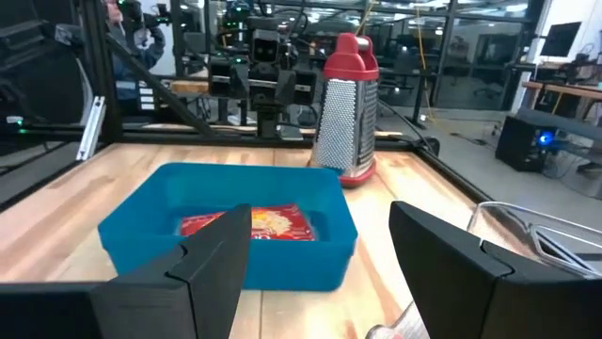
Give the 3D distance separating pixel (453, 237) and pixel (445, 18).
5.29 m
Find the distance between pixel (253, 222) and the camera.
0.40 m
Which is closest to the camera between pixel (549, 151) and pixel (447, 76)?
pixel (549, 151)
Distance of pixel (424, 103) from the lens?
4.71 m
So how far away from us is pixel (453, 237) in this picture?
0.08 m
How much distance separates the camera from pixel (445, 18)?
4.42 m
